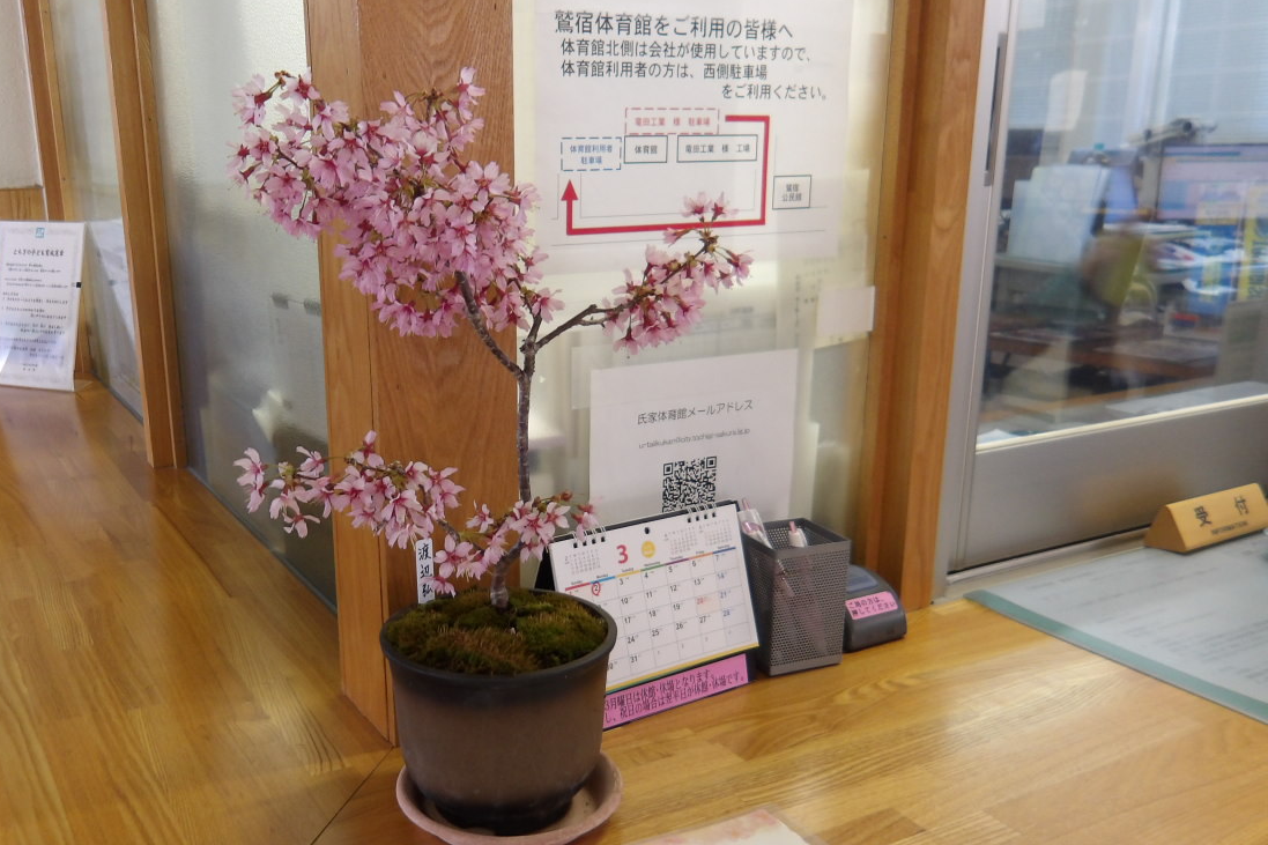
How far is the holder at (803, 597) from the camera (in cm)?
94.1
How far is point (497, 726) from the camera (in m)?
0.651
